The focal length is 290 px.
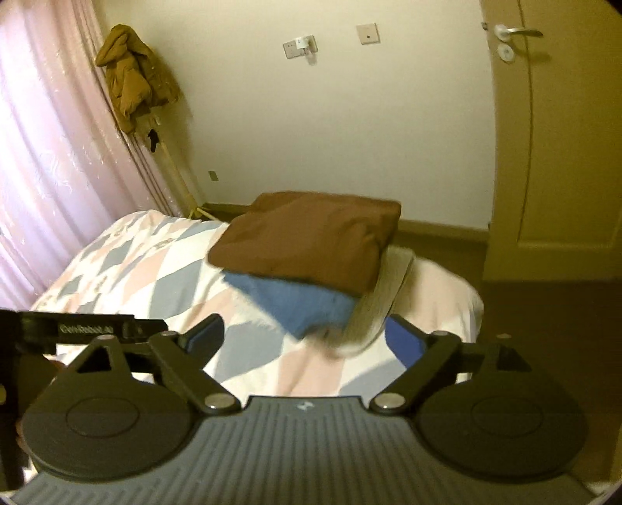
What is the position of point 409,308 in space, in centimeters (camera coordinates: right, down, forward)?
(15.8, 9.0, 43.7)

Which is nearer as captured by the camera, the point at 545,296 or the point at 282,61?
the point at 545,296

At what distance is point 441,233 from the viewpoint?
1.48 m

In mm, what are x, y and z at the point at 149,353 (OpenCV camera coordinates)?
(-49, 31, 75)

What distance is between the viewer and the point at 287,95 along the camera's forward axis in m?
1.34

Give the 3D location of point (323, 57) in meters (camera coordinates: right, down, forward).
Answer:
(0.056, -0.895, 1.102)

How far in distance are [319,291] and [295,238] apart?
0.09 metres

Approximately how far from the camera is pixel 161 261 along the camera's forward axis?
694mm

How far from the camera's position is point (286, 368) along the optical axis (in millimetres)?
432

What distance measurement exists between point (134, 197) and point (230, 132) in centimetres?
86.3

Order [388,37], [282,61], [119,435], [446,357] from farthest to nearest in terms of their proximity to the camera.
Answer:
[282,61], [388,37], [446,357], [119,435]

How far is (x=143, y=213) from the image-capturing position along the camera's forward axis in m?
1.17

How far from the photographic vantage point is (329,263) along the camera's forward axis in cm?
35.6

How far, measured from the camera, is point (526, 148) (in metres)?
0.67

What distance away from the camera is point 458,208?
1337mm

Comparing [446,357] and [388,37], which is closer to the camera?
[446,357]

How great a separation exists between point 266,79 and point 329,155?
21.41 inches

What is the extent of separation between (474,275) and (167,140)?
226.7 cm

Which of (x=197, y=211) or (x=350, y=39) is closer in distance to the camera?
(x=350, y=39)

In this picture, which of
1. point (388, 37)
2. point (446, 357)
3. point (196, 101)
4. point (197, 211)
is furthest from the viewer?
point (197, 211)

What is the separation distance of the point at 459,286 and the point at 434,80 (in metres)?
0.94

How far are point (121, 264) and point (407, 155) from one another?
134.6 centimetres

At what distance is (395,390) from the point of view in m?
0.06
